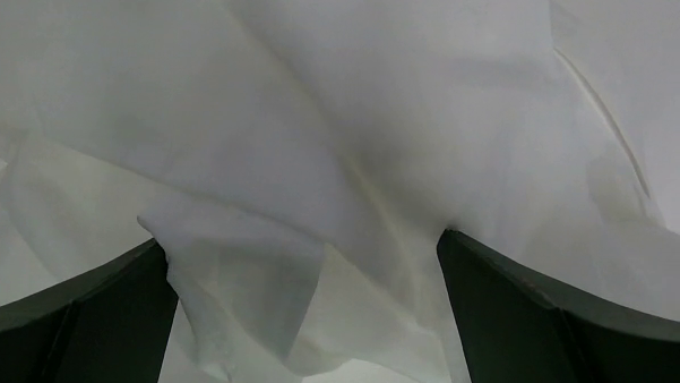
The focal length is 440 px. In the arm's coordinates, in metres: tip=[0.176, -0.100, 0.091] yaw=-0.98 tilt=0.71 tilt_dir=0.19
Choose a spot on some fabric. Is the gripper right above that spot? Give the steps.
Fabric: pixel (307, 93)
Where the gripper would land: (264, 189)
Gap right in the image ≈ 0.016 m
Gap up in the image ≈ 0.048 m
Image right, in the arm's axes = (cos(yaw), sin(yaw)) = (cos(-0.98), sin(-0.98)) = (0.557, -0.830)
Image up, in the arm's axes = (-sin(yaw), cos(yaw)) = (0.830, 0.557)
Move = gap right × image right + gap up × image up = 0.016 × (0.557, -0.830) + 0.048 × (0.830, 0.557) = (0.049, 0.013) m
Goal = tip + move = (0.176, -0.100) + (0.049, 0.013) = (0.225, -0.087) m
Length of the move = √(0.049² + 0.013²) = 0.051 m
Lined up (within 0.02 m)? 0.051 ≥ 0.02, so no
